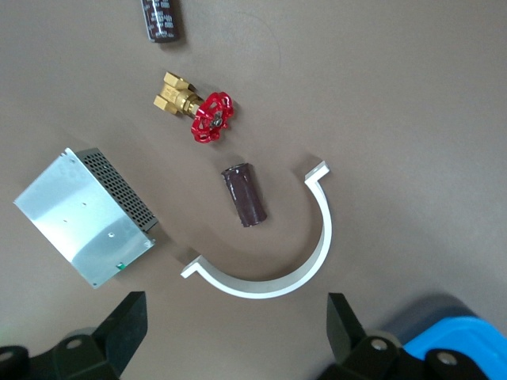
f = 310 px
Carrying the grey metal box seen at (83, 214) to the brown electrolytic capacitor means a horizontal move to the right in the frame.
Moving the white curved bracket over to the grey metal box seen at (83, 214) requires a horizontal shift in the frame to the left.
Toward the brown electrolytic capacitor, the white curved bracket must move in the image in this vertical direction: up.
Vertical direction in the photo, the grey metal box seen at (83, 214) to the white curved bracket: down.
